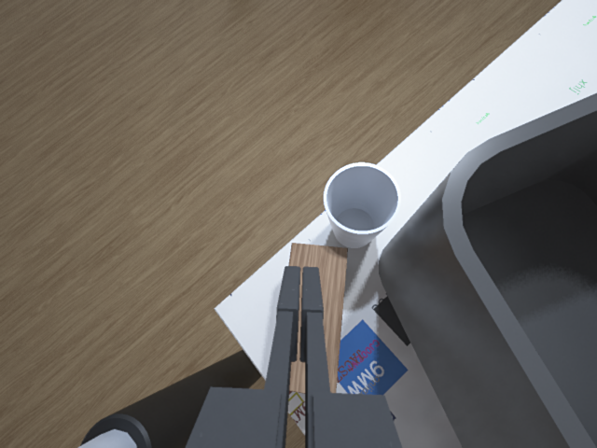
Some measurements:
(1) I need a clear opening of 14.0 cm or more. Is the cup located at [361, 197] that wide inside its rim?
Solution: No
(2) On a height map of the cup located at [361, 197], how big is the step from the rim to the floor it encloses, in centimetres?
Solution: Roughly 10.0 cm
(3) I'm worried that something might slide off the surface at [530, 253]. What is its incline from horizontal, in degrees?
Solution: Roughly 0°
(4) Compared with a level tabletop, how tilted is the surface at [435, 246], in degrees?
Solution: Roughly 90°
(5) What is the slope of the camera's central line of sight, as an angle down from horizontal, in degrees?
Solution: Roughly 72°
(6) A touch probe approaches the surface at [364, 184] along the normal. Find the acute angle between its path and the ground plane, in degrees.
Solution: Roughly 4°
